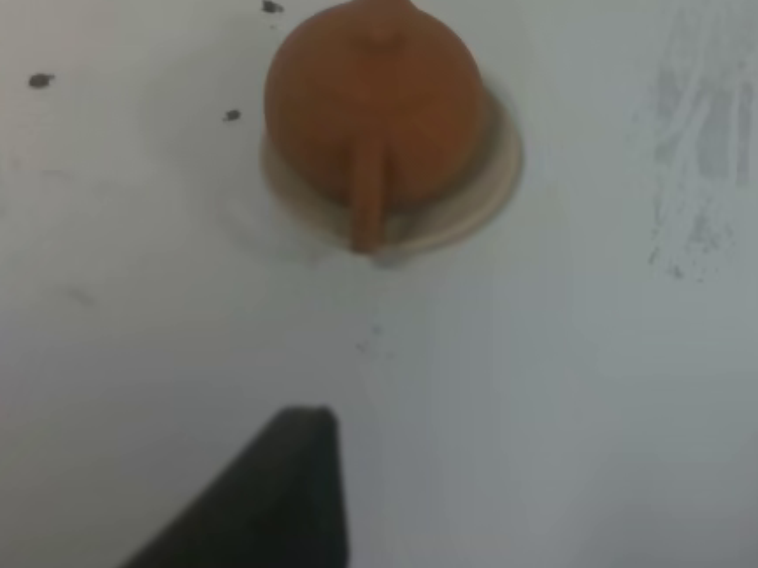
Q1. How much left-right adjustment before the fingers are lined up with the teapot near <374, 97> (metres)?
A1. About 0.054 metres left, I think.

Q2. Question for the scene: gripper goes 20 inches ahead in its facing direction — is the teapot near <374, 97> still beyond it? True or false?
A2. false

